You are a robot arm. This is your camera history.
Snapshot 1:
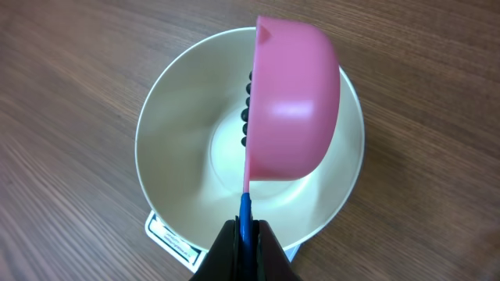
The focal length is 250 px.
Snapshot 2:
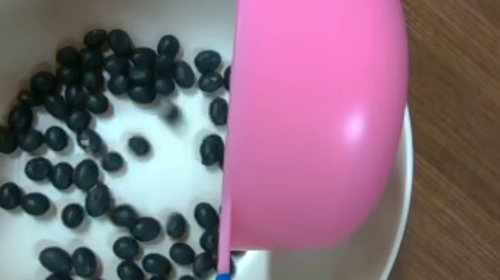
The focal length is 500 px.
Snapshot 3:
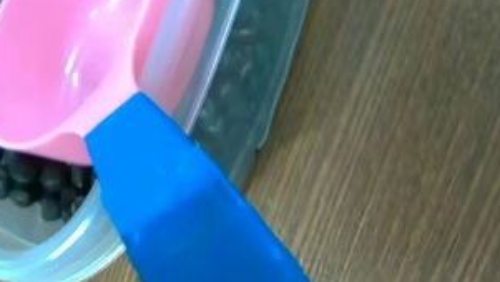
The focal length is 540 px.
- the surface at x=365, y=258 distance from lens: 15.9 cm
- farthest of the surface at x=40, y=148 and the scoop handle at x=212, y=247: the surface at x=40, y=148
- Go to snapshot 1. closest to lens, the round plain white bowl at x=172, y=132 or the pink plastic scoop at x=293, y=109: the pink plastic scoop
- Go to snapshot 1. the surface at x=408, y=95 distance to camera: 25.2 cm
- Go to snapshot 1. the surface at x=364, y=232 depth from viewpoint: 23.8 cm
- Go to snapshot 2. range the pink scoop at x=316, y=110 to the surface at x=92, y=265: 13.5 cm
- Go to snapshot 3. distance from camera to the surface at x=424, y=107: 15.9 cm
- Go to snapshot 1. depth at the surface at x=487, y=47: 24.2 cm
